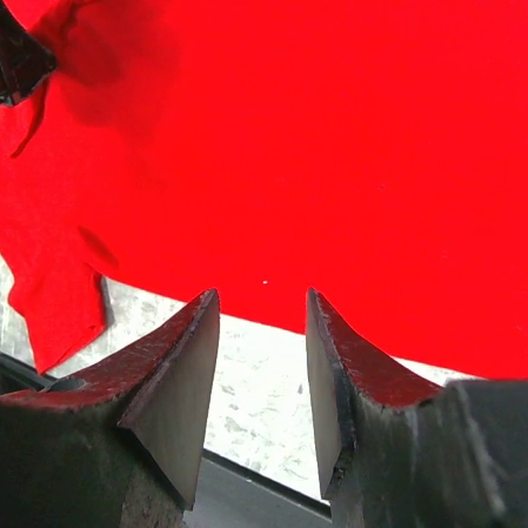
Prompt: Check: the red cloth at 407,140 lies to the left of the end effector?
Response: no

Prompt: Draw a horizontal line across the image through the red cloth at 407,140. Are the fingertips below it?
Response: yes

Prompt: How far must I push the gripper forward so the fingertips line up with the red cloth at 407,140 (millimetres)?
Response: 107 mm

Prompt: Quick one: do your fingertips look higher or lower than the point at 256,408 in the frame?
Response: higher

